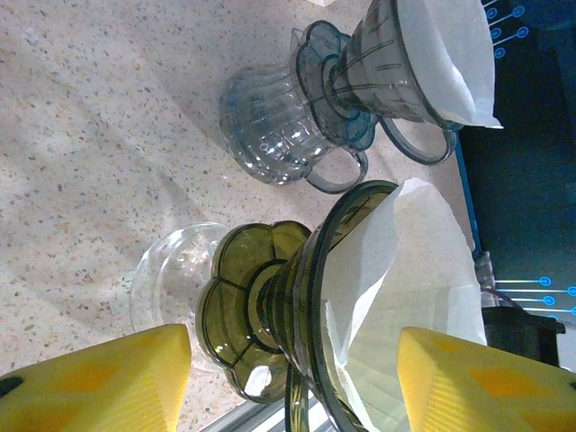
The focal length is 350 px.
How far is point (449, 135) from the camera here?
224mm

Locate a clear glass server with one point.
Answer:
(166,271)

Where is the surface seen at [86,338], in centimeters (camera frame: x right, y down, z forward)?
(-12.4, 7.6, 21.3)

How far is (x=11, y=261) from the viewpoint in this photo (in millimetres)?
193

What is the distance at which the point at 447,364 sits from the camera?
2.67 inches

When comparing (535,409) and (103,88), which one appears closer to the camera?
(535,409)

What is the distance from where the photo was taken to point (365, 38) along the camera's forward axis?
0.199 metres

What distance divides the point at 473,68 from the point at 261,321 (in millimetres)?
208

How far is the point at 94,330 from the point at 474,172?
0.702 m

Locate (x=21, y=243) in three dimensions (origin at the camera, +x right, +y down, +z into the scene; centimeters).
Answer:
(-15.2, 1.6, 19.8)

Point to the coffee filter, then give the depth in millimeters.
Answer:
(405, 280), 171 millimeters

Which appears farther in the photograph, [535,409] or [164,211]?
[164,211]

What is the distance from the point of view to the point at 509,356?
0.071 meters

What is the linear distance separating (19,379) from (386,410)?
0.401 ft

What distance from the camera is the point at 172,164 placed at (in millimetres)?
267

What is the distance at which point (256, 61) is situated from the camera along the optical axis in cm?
34.0

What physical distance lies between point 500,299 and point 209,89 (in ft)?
2.231

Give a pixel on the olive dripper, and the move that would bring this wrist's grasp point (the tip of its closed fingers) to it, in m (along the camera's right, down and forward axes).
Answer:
(271, 315), offset (-0.009, 0.010, 0.063)

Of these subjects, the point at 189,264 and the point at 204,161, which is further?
the point at 204,161

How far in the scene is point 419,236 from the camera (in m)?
0.158
